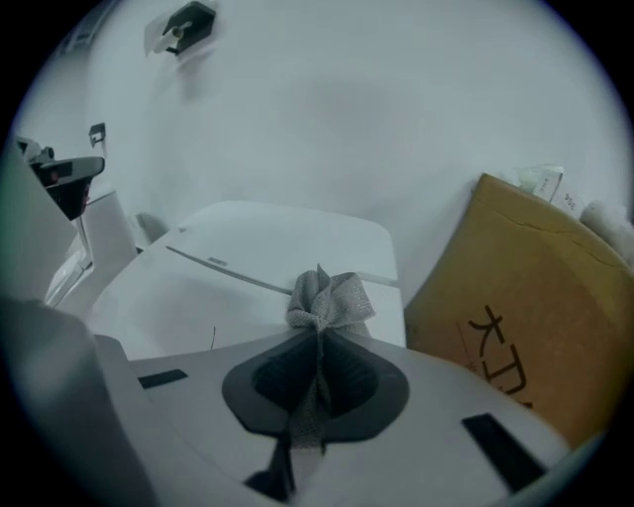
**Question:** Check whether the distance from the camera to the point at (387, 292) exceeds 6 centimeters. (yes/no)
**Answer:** Yes.

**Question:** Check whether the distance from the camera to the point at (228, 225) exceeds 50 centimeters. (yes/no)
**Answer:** No.

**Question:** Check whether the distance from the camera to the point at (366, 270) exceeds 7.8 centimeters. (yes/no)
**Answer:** Yes.

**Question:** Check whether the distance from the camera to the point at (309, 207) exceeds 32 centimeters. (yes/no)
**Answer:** Yes.

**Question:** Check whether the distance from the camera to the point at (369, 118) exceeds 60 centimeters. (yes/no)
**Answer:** No.

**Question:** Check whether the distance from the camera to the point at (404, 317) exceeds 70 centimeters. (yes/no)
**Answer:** No.

